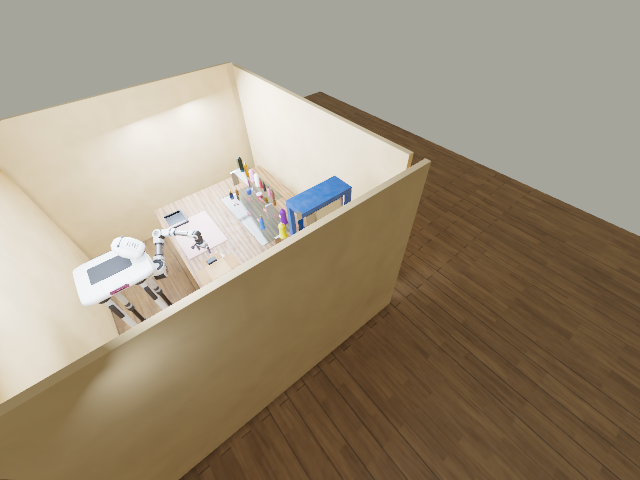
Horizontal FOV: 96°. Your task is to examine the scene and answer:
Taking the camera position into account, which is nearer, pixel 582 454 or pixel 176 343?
pixel 176 343

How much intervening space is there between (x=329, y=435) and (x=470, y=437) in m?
1.215

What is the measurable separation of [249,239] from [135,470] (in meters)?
1.997

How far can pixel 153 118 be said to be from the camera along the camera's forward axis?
337.8cm

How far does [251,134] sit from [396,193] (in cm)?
283.8

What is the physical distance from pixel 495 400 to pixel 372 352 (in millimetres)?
1172

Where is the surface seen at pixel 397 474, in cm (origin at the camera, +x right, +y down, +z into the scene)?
(62.7, 189.7, 233.5)

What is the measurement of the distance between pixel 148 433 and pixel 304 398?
4.623 ft

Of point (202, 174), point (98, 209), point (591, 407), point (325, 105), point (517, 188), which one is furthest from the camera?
point (325, 105)

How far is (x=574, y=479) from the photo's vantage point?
89.91 inches

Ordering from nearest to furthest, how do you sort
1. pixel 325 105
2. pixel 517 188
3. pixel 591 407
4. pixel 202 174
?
pixel 591 407, pixel 202 174, pixel 517 188, pixel 325 105

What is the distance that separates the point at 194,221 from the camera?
10.899ft

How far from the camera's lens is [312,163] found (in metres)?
3.138

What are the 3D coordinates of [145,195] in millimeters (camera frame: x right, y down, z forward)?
(-2312, -590, 3824)

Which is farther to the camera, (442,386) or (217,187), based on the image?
(217,187)

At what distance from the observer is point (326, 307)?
7.450ft

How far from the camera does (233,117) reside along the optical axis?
3.981 m

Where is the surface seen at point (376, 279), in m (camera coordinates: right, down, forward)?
(0.516, 0.361, 2.636)

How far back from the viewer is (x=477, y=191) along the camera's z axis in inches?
185.79

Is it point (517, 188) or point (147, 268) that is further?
point (517, 188)

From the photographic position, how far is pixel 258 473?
236.4 cm

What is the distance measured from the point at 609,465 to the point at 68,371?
12.351 ft

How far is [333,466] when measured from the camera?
2.381 m
